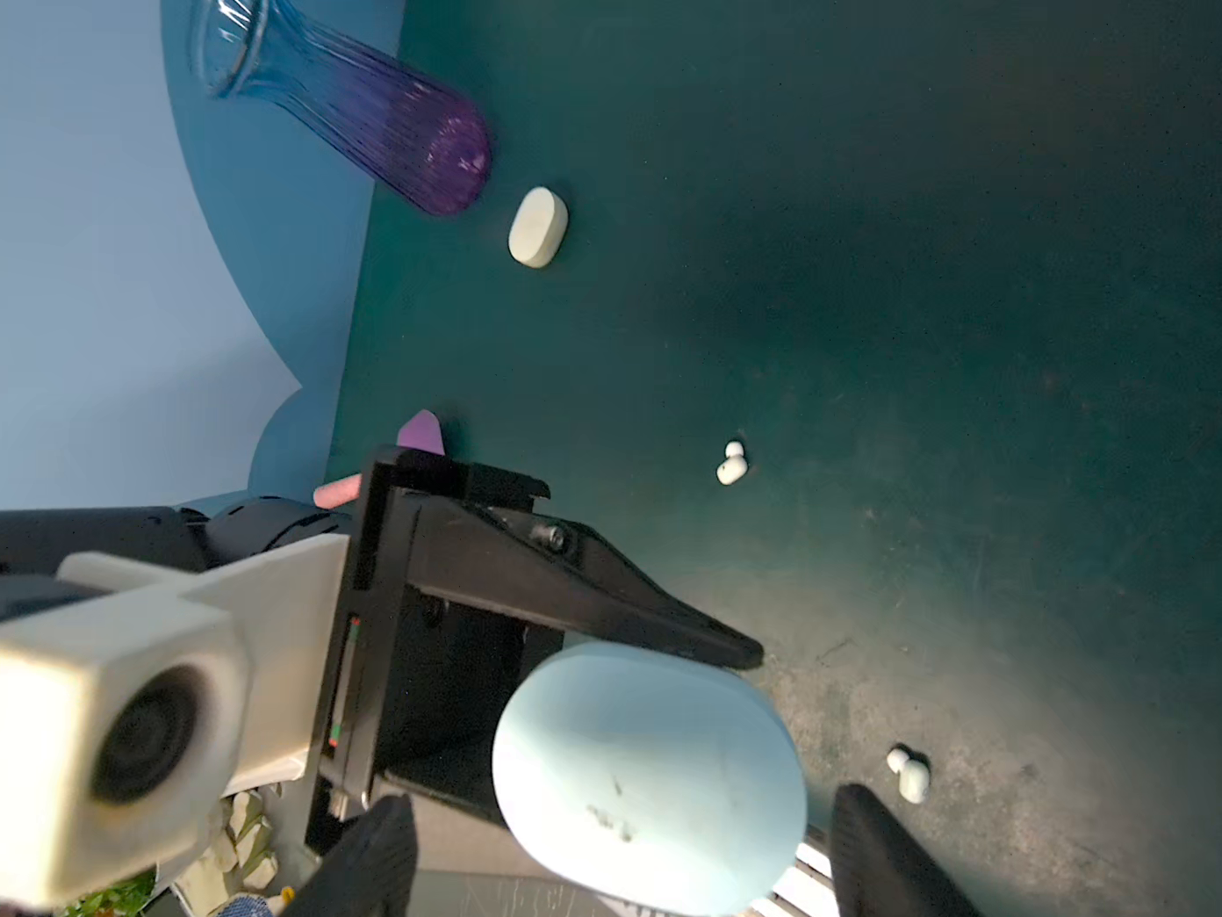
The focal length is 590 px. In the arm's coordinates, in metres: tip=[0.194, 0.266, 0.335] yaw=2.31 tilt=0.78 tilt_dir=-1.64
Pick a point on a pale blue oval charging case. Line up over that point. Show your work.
Pale blue oval charging case: at (650, 783)
Going straight down, the gripper lands at: (671, 802)
Offset right in the image ~ -0.004 m
Offset up in the image ~ 0.002 m
Image right, in the arm's axes = (cos(yaw), sin(yaw)) = (cos(2.31), sin(2.31)) = (-0.674, 0.739)
Image up, in the arm's axes = (-sin(yaw), cos(yaw)) = (-0.739, -0.674)
Move = offset right * image right + offset up * image up = -0.004 * (-0.674, 0.739) + 0.002 * (-0.739, -0.674) = (0.001, -0.004) m
Target = tip + move = (0.194, 0.266) + (0.001, -0.004) = (0.195, 0.262) m
Distance to move = sqrt(0.001**2 + (-0.004)**2) = 0.004 m
Already lined up (within 0.02 m)? 0.004 < 0.02, so yes
